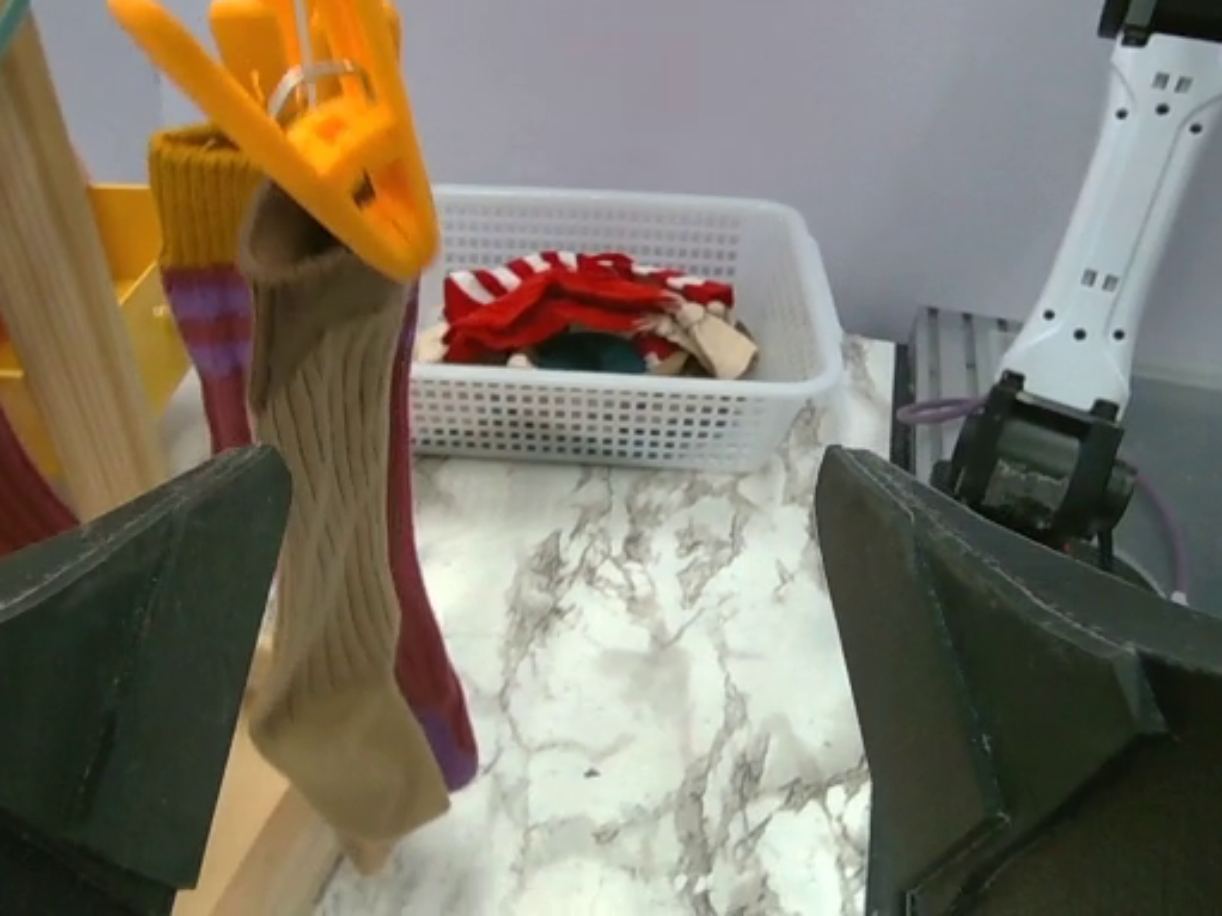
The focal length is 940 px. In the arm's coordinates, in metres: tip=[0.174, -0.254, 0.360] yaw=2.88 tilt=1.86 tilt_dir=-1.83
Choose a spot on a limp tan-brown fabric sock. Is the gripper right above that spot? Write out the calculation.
Limp tan-brown fabric sock: at (331, 718)
Spot straight below the gripper: below the image
Offset right in the image ≈ -0.067 m
Offset up in the image ≈ 0.054 m
Image right, in the arm's axes = (cos(yaw), sin(yaw)) = (cos(2.88), sin(2.88)) = (-0.966, 0.259)
Image up, in the arm's axes = (-sin(yaw), cos(yaw)) = (-0.259, -0.966)
Move = offset right × image right + offset up × image up = -0.067 × (-0.966, 0.259) + 0.054 × (-0.259, -0.966) = (0.051, -0.070) m
New position = tip + move = (0.174, -0.254) + (0.051, -0.070) = (0.225, -0.324) m
Distance to move = √(0.051² + (-0.070)²) = 0.087 m
Lined up (within 0.02 m)? 0.087 ≥ 0.02, so no
